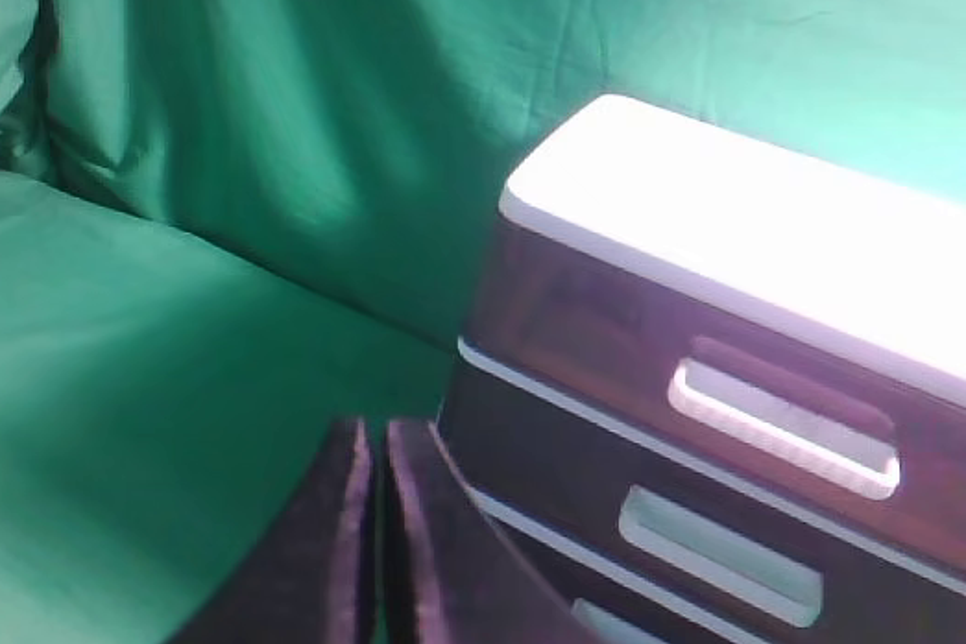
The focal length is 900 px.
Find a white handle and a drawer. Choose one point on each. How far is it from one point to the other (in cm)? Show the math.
White handle: at (697, 545), depth ≈ 47.3 cm
Drawer: at (852, 613), depth ≈ 45.7 cm
Offset in the image plane ≈ 7.7 cm
Depth offset = 47.3 - 45.7 = 1.6 cm
Distance = sqrt(offset in the image plane^2 + depth offset^2) = sqrt(7.7^2 + 1.6^2) = 7.9 cm
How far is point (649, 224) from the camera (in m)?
0.479
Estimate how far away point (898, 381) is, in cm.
41.3
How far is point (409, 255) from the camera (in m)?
0.777
